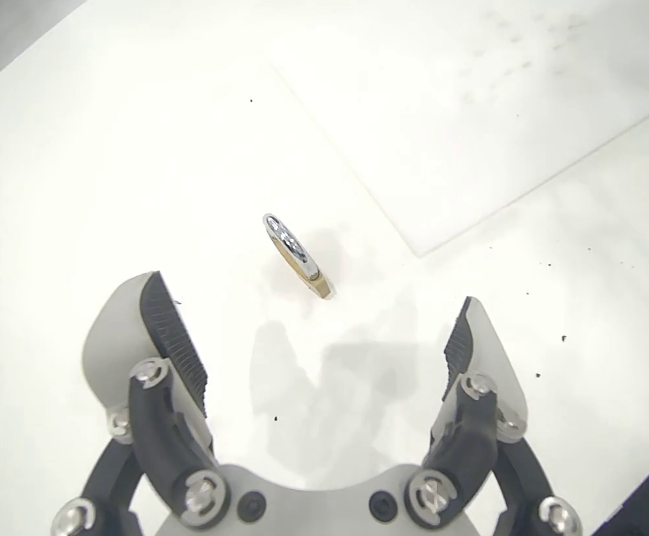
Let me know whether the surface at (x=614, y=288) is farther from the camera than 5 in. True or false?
true

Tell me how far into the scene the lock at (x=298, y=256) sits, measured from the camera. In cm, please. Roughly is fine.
I'd estimate 14 cm.

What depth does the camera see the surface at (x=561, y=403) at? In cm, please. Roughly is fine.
16 cm or so.

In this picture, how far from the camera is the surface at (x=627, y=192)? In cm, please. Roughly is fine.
Somewhere near 19 cm.

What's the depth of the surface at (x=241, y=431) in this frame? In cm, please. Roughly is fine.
Estimated at 18 cm.

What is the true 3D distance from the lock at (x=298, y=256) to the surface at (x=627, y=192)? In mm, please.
It comes to 214 mm.

